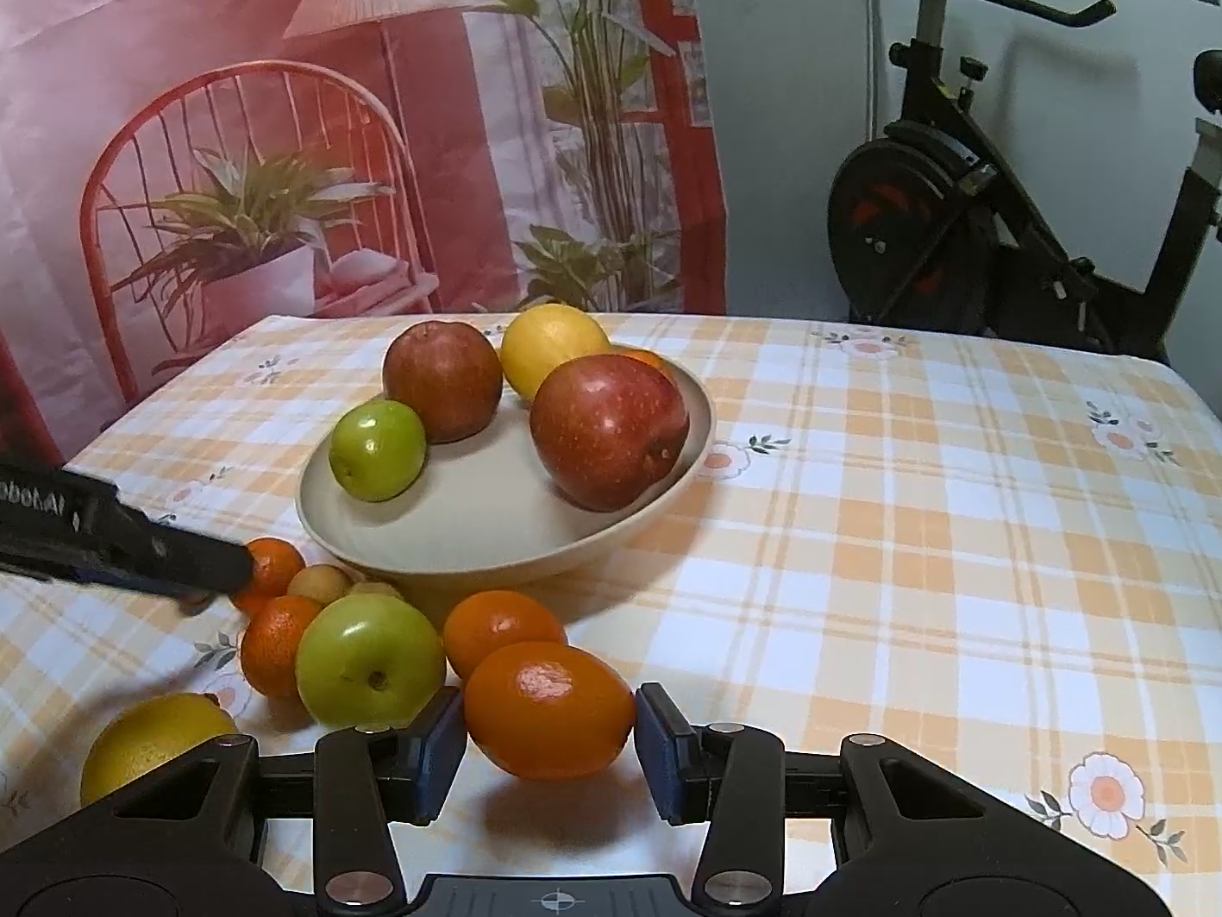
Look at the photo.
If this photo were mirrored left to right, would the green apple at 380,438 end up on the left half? No
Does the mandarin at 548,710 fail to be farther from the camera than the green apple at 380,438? Yes
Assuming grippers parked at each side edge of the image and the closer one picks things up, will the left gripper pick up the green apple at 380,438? Yes
